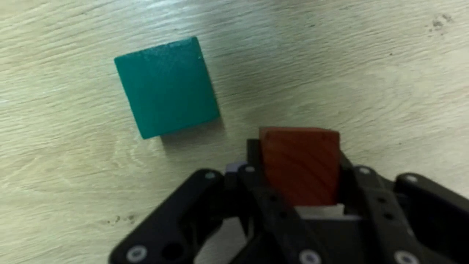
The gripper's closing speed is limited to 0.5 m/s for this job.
How far should the jaws open to grab the green block near (168,88)? around 0.049 m
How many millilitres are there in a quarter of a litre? 250 millilitres
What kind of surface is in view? A light surface with a wood grain
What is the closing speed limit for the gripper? 0.5 m/s
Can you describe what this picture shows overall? A black gripper reaches in from the bottom edge, with a reddish-orange block between its fingers. A teal-green block sits apart to the upper left on a pale wood-grain surface.
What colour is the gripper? Black
